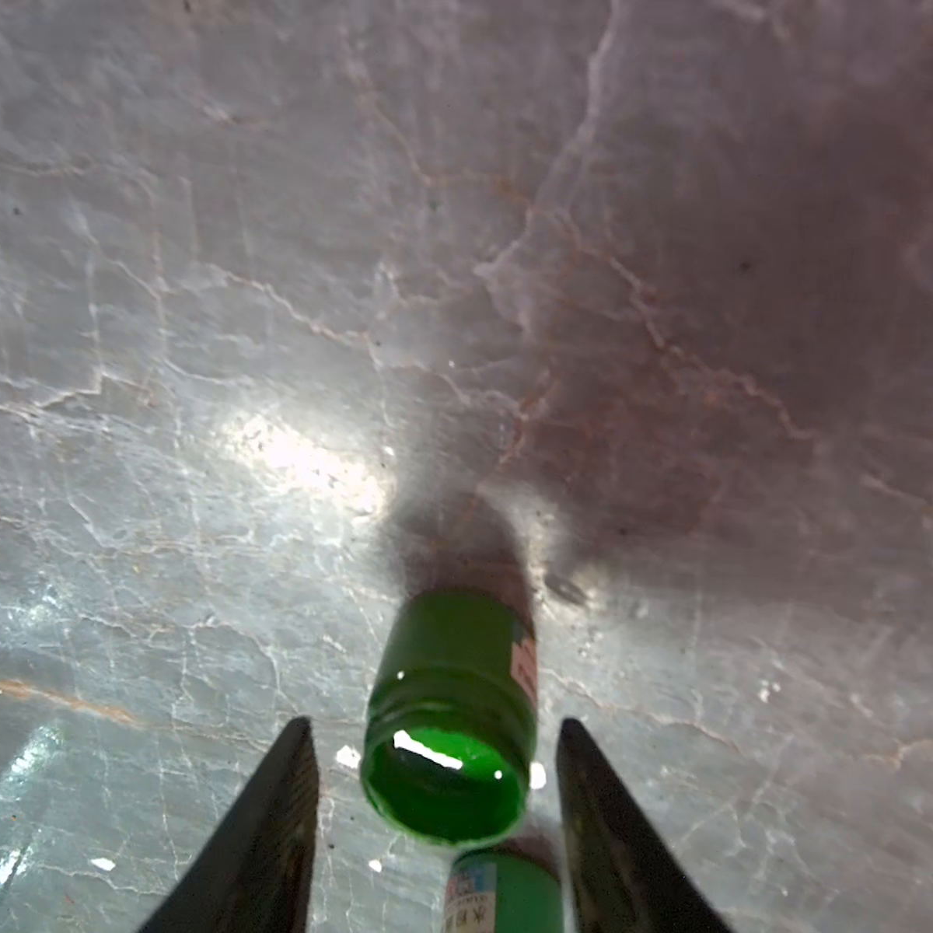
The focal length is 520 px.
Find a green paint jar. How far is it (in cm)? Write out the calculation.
Location: (451, 714)
Edges: (369, 707), (535, 726)
Apparent span = sqrt((535 - 369)^2 + (726 - 707)^2) = 167 px
Actual span ≈ 3.0 cm
Distance = focal length * actual span / apparent span = 520 * 3.0 / 167 = 9.3 cm
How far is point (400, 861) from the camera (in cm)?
15.6
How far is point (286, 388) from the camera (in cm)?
10.3
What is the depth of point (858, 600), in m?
0.102
